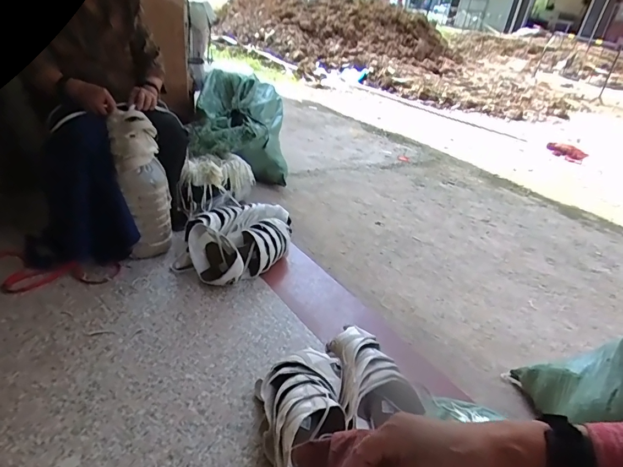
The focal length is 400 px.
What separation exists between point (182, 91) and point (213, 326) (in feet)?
5.553

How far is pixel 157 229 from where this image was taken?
1379mm

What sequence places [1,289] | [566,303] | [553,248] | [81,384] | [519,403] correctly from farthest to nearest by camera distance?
1. [553,248]
2. [566,303]
3. [1,289]
4. [519,403]
5. [81,384]

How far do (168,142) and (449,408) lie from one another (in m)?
1.234

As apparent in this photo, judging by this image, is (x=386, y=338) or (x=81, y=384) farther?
(x=386, y=338)

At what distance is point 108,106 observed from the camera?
1295mm

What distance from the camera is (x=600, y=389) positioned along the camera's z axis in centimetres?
89.1

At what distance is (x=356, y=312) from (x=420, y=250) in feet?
2.215

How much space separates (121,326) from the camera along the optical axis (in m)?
1.119

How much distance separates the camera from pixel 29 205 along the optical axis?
1.574m

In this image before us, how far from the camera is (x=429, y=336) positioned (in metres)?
1.253

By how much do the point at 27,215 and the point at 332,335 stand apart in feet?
4.285

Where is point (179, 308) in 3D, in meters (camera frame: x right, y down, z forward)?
(-0.400, 0.227, 1.207)

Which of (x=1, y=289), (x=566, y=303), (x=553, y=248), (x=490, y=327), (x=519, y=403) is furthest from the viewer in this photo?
(x=553, y=248)

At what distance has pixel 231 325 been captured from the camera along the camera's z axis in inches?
45.83

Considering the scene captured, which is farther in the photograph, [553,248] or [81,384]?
[553,248]

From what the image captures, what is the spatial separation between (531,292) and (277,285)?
1124mm

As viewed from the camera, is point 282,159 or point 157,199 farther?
point 282,159

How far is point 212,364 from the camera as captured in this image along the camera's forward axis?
104.3cm

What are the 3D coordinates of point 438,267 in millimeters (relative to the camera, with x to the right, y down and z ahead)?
(542, 147, 1708)

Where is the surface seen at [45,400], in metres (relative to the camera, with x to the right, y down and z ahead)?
(-0.605, 0.379, 0.910)

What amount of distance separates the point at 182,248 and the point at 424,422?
4.087 ft

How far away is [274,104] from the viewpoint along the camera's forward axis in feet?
7.775
